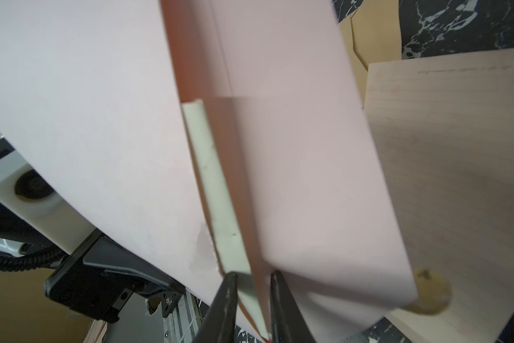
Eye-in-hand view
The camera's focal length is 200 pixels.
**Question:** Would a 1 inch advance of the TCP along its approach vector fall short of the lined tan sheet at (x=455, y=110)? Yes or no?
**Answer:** Yes

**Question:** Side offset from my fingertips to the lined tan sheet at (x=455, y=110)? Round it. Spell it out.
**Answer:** Right by six inches

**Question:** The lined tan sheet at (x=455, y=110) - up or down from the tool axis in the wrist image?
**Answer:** Up

